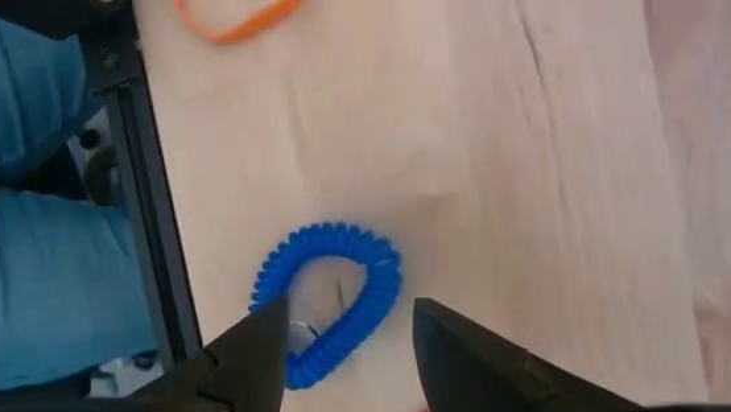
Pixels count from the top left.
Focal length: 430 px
the blue coil vertical displacement from gripper boresight, wrist camera: up: 10 millimeters
the blue coil forward separation from the fingertips along the tool axis: 27 millimeters
